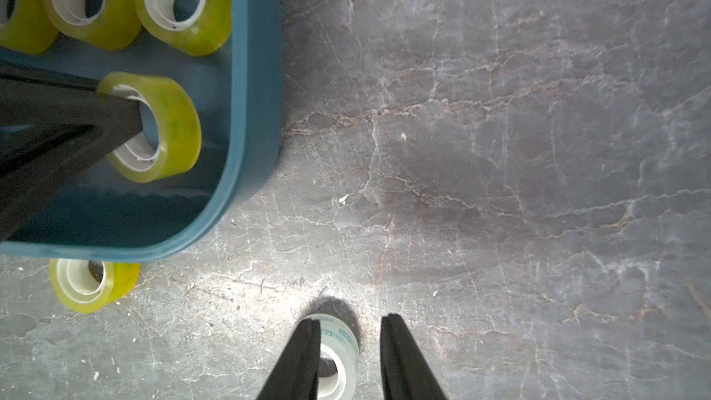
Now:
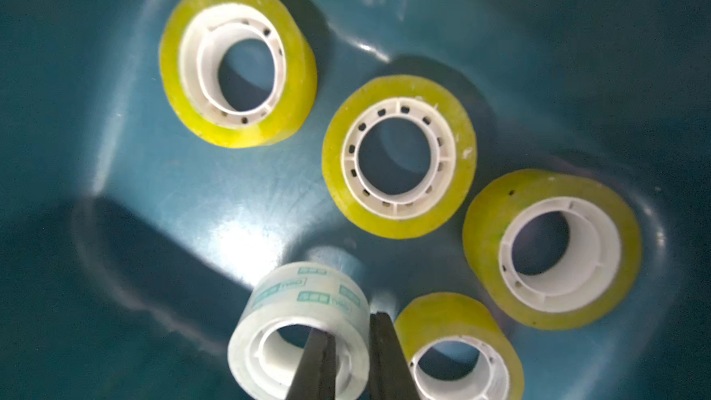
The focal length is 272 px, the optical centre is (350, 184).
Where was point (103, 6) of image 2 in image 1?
out of view
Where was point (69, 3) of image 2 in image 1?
out of view
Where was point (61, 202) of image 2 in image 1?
out of view
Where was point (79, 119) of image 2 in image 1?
out of view
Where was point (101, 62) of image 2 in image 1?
out of view
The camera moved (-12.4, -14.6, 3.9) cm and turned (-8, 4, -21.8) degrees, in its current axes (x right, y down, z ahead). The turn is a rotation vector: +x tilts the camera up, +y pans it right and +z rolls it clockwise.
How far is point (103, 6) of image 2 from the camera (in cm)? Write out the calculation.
Same point in image 1: out of view, so can't triangulate
Estimated depth ≈ 9.8 cm
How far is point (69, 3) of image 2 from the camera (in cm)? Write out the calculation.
Same point in image 1: out of view, so can't triangulate
Estimated depth ≈ 9.0 cm
